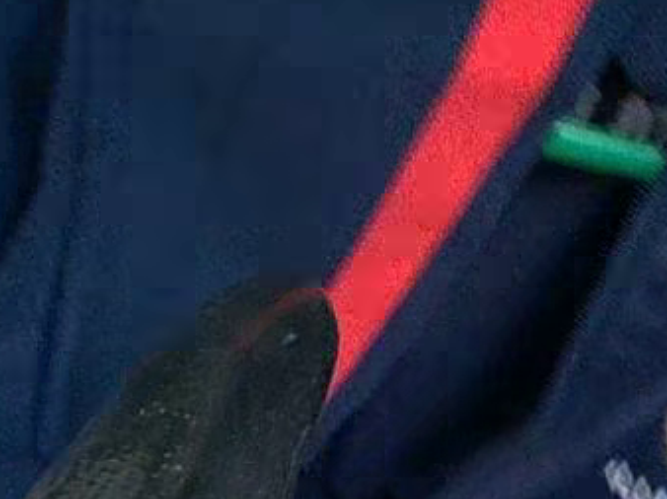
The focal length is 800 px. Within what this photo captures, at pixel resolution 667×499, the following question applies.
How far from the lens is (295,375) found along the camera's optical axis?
8.6cm

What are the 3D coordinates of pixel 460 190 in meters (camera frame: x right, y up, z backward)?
(0.019, 0.009, -0.120)

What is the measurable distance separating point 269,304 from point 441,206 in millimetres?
44

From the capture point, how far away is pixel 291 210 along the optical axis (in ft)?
0.402

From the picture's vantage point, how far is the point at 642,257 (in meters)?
0.133

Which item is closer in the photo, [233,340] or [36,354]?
[233,340]

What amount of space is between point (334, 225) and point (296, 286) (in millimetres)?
34

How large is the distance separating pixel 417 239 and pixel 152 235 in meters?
0.042

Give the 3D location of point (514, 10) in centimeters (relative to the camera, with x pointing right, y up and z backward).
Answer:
(2.3, 3.1, -10.3)

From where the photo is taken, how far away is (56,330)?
0.140 meters

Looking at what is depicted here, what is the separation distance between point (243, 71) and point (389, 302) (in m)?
0.043

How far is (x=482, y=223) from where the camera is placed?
12.3cm

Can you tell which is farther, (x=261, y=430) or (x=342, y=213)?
(x=342, y=213)

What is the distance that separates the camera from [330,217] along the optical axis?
12.5cm

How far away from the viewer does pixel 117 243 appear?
13.3 centimetres

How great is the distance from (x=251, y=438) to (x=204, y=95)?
0.199 ft

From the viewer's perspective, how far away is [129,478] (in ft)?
0.203

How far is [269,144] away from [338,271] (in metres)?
0.023

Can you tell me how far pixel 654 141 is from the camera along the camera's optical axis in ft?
0.406

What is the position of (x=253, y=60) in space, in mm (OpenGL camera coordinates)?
(-11, 26, -114)

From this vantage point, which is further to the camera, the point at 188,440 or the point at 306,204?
the point at 306,204
